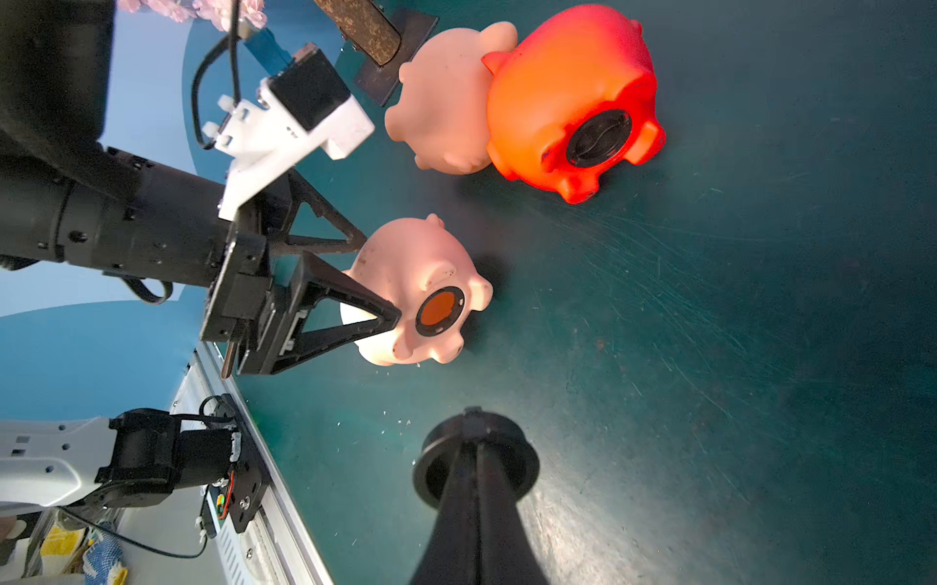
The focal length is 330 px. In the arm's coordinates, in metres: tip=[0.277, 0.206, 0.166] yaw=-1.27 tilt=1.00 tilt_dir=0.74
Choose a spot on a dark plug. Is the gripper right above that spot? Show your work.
Dark plug: pixel (435, 471)
Spot straight below the gripper: (600, 447)
Gap right in the image: about -0.010 m
Gap up in the image: about -0.001 m
Image right, in the arm's axes = (cos(yaw), sin(yaw)) = (cos(-1.27), sin(-1.27)) = (0.296, -0.955)
Image up, in the arm's axes = (-sin(yaw), cos(yaw)) = (0.955, 0.296)
Move = gap right * image right + gap up * image up = -0.010 * (0.296, -0.955) + (-0.001) * (0.955, 0.296) = (-0.004, 0.009) m
New position = tip + move = (0.277, 0.206) + (-0.004, 0.009) = (0.273, 0.215) m
Length of the move = sqrt((-0.004)^2 + 0.009^2) = 0.010 m
Lined up (within 0.02 m)? 0.010 < 0.02, so yes
